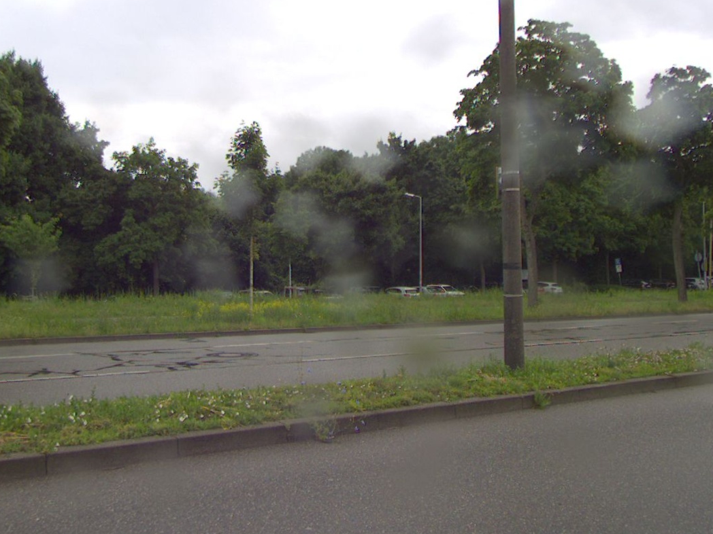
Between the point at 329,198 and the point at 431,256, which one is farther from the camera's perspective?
the point at 431,256

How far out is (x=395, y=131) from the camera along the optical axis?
2330 inches

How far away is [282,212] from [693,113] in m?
21.9

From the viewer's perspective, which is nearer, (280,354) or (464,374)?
(464,374)

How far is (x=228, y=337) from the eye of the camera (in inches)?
620

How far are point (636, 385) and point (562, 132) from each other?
24.8 metres

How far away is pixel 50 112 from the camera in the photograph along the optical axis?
37.1 m

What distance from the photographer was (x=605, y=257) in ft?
277

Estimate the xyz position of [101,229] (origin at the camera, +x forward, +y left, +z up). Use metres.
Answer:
(41.00, 16.30, 2.35)

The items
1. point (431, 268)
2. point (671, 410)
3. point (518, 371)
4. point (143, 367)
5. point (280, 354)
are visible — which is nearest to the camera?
point (671, 410)

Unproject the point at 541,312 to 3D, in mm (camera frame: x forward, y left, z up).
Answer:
(28060, -7170, -1734)

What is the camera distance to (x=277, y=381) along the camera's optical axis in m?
6.99

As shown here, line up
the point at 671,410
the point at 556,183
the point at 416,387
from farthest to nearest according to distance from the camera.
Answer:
the point at 556,183 > the point at 671,410 > the point at 416,387

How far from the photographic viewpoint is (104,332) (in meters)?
16.5

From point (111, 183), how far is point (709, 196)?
36.6 m

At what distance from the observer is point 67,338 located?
15.5 metres

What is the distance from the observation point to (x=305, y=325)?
20.6 meters

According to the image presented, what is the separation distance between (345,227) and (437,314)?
21239 millimetres

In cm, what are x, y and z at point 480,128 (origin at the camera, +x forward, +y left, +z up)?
(3150, -542, 600)

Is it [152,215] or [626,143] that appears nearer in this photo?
[626,143]

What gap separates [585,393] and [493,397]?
1.52 m

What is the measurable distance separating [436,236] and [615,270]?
32666 mm

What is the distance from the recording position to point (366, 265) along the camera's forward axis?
58.0m
